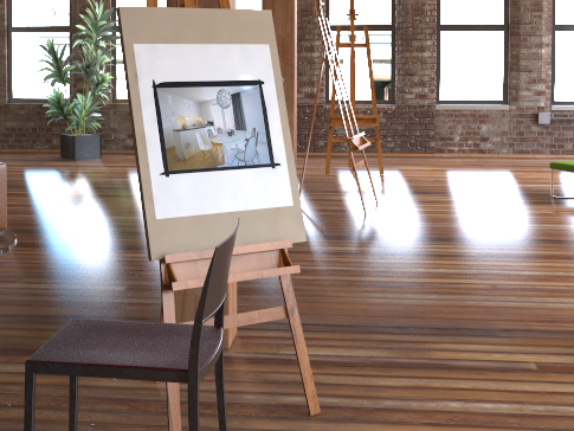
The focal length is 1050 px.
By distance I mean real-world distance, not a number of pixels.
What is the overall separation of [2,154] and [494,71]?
21.9 feet

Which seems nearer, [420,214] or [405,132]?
[420,214]

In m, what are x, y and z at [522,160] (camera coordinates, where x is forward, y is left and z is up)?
(13.53, -3.00, 0.71)

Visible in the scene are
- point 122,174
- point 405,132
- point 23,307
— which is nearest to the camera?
point 23,307

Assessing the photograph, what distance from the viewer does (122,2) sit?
557 inches

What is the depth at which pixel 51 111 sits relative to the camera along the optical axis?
46.9 feet

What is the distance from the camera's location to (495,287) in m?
6.34

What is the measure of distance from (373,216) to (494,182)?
2.72m

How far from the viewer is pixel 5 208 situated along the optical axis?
7.79m

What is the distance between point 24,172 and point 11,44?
10.2 ft

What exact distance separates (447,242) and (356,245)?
696 mm

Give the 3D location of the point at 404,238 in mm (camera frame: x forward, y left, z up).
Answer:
(7920, -871, -166)

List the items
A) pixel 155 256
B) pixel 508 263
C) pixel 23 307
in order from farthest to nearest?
pixel 508 263, pixel 23 307, pixel 155 256

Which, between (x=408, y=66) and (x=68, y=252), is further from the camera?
(x=408, y=66)

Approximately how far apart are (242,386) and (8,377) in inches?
39.7

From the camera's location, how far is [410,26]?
13.7m

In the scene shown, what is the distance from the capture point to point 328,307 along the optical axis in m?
5.82

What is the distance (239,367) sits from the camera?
15.5 ft

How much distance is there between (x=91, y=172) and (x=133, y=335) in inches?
382

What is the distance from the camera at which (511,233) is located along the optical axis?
8157mm

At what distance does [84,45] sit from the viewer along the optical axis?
13.8m

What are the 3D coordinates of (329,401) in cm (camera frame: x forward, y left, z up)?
(429, -17, -74)

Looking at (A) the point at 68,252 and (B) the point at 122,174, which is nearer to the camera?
(A) the point at 68,252
